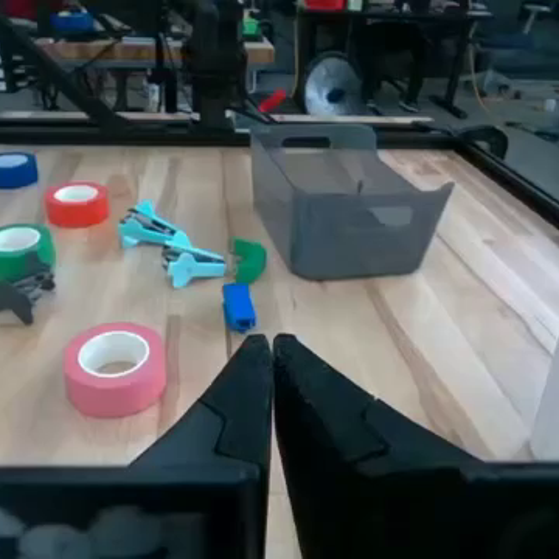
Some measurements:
[INFO] vertical error from the gripper axis to the pink tape roll, wrist view: 10.8 cm down
[INFO] fingertip-to-grey bin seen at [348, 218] distance: 30.7 cm
[INFO] gripper lateral delta to the pink tape roll: 8.1 cm left
[INFO] range to the pink tape roll: 29.0 cm
